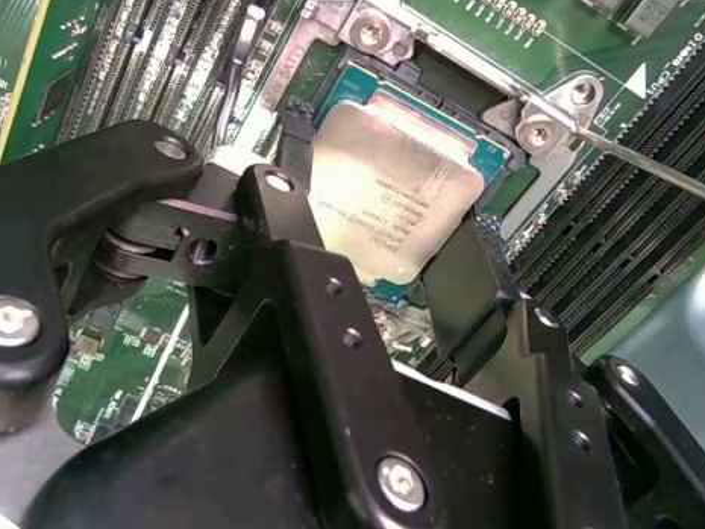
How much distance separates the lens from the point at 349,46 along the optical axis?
0.432 feet

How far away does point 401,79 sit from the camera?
0.136 metres

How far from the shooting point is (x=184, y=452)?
61 mm

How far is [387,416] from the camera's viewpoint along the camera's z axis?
0.230 ft

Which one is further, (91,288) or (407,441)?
(91,288)

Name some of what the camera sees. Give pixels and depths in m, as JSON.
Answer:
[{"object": "socket", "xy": [505, 155], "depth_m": 0.144}, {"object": "thin lever rod", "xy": [673, 178], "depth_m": 0.112}, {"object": "cpu", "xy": [391, 200], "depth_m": 0.146}]

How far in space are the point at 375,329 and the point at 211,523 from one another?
0.112 ft

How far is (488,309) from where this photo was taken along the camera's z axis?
4.85 inches

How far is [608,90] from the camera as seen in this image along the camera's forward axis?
14.1 centimetres

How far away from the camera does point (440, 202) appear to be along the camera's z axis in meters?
0.146

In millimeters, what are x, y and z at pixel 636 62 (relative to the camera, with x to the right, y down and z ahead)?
(65, -46, 137)

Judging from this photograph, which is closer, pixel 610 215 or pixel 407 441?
pixel 407 441

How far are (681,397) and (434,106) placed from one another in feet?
0.328

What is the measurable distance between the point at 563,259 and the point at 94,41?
0.130m

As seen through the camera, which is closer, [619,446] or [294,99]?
[619,446]

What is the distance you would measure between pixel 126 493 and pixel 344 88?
0.337 ft

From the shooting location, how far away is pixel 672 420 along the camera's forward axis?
0.354 feet

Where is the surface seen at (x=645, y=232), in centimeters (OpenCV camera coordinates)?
(7.7, -0.8, 16.0)
